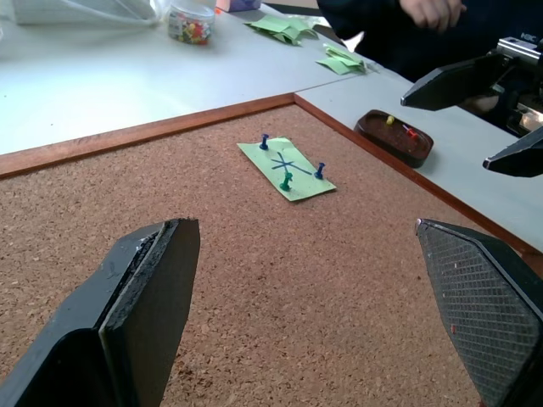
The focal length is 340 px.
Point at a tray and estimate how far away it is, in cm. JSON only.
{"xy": [394, 136], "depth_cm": 40.1}
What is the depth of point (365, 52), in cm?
71.8
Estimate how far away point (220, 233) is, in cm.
20.6
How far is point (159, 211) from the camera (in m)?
0.205
